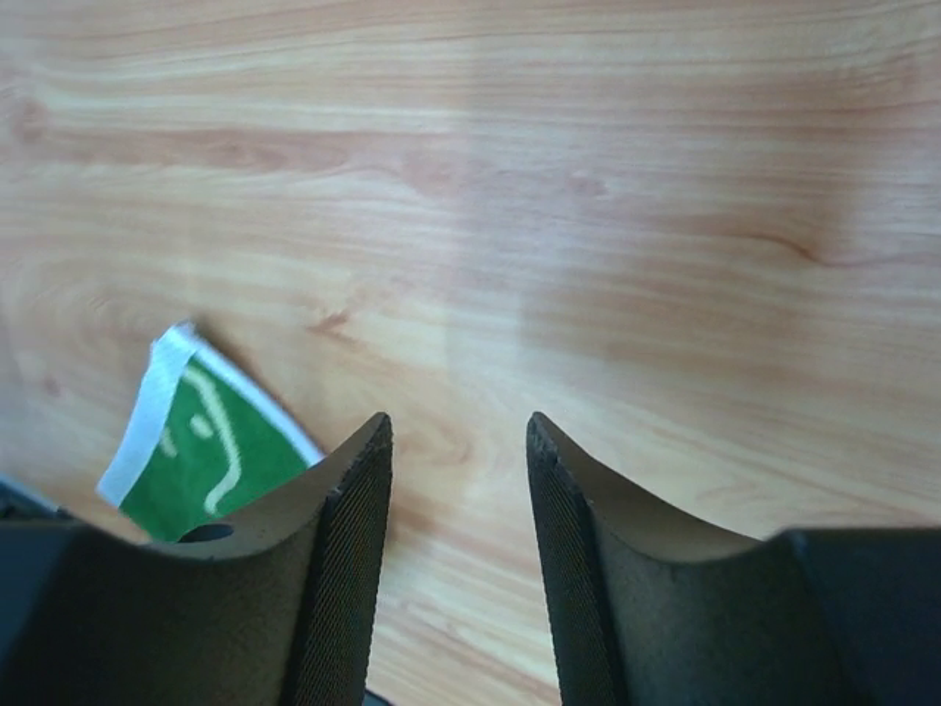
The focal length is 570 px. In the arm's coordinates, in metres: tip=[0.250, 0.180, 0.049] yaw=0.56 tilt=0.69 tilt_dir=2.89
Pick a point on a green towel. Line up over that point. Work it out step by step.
Green towel: pixel (208, 444)
Spot straight below the gripper: (521, 374)
Gap right in the image ≈ -0.160 m
Gap up in the image ≈ -0.069 m
Image right, in the arm's axes = (cos(yaw), sin(yaw)) = (cos(0.56), sin(0.56)) = (0.847, 0.531)
Image up, in the arm's axes = (-sin(yaw), cos(yaw)) = (-0.531, 0.847)
Move = gap right × image right + gap up × image up = -0.160 × (0.847, 0.531) + (-0.069) × (-0.531, 0.847) = (-0.099, -0.143) m
New position = tip + move = (0.250, 0.180) + (-0.099, -0.143) = (0.151, 0.037) m
Distance to move = √((-0.099)² + (-0.143)²) = 0.174 m
Lined up before the move (within 0.02 m)? 0.174 ≥ 0.02, so no
